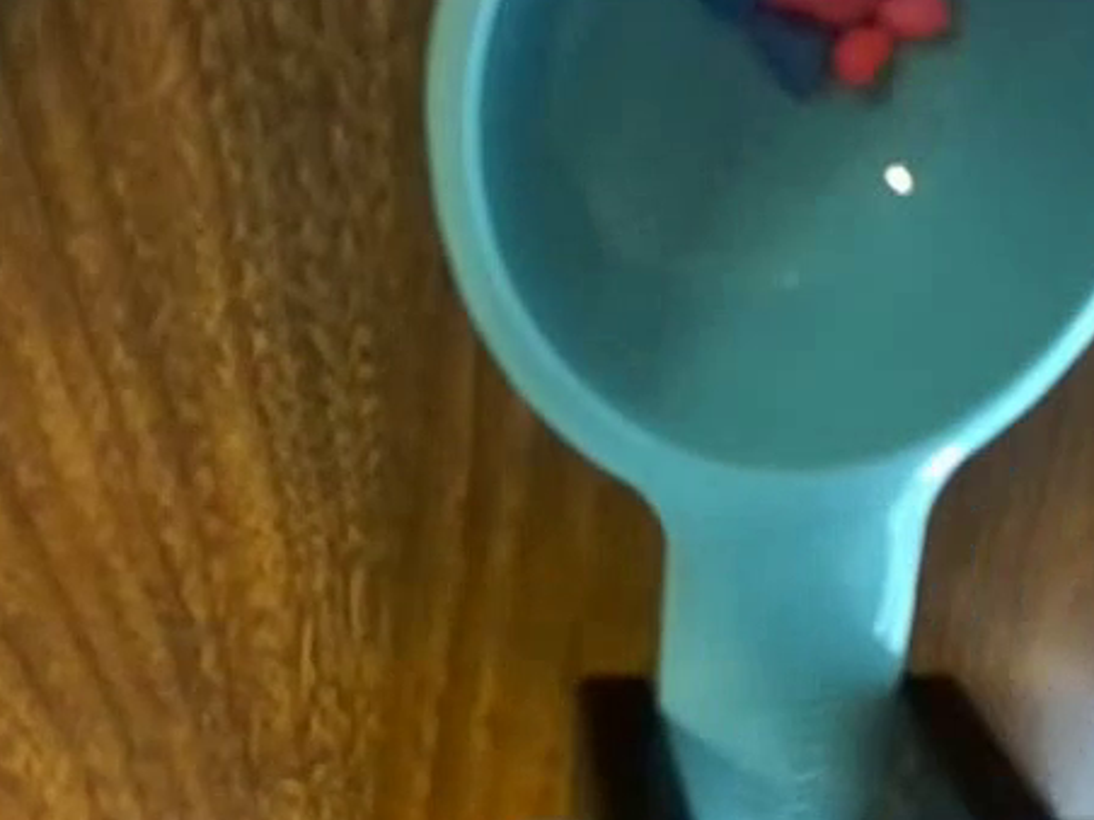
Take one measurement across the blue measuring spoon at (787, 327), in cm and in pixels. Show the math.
True size ≈ 5.4 cm
Edge pixels: (431, 182), (1016, 420)
Apparent size = √((1016 - 431)² + (420 - 182)²) = 632 px
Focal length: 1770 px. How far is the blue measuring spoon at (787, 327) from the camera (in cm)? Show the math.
Depth = focal length · true size / apparent size = 1770 · 5.4 / 632 = 15.1 cm
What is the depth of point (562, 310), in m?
0.15
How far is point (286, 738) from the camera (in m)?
0.28
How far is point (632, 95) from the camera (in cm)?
16.5
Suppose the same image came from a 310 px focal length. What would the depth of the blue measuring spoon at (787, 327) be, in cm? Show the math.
Depth = focal length · true size / apparent size = 310 · 5.4 / 632 = 2.6 cm
